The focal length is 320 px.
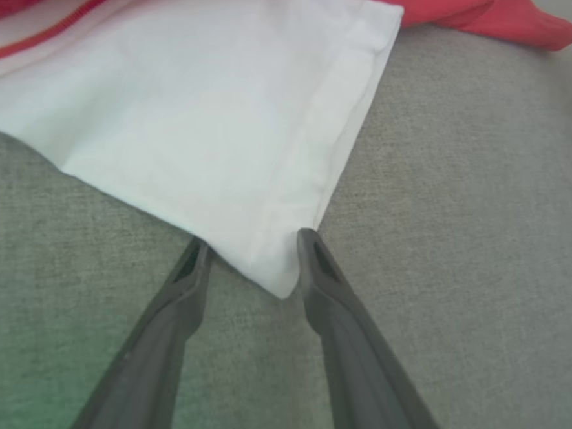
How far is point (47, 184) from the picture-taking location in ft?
0.253

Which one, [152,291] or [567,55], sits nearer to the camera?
[152,291]

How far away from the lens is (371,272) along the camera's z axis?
0.383ft

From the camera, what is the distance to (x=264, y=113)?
0.371 feet

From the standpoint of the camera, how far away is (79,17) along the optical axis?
0.089 meters

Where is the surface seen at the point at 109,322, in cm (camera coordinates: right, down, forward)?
(-4.7, 2.9, 7.7)

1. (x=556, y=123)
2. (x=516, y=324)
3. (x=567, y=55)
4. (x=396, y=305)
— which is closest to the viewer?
(x=396, y=305)

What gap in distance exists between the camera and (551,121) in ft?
0.652

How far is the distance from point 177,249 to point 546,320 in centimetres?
16.9

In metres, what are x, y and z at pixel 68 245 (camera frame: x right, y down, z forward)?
(-0.058, 0.008, 0.077)

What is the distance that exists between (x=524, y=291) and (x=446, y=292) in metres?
0.049

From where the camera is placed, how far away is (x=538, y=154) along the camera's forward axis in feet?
0.594

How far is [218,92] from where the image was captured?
0.109 meters

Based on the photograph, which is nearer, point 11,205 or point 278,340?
point 11,205

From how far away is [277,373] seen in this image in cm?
9.4

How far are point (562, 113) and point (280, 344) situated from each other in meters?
0.232

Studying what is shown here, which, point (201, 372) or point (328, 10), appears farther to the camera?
point (328, 10)

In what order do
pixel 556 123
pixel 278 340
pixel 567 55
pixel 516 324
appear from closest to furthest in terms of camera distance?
pixel 278 340 → pixel 516 324 → pixel 556 123 → pixel 567 55

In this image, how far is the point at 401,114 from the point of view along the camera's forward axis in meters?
0.143

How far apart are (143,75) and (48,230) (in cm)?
5.7

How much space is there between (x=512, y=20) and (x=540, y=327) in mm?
182

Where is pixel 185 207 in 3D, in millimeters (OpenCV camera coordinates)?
(-30, -2, 92)
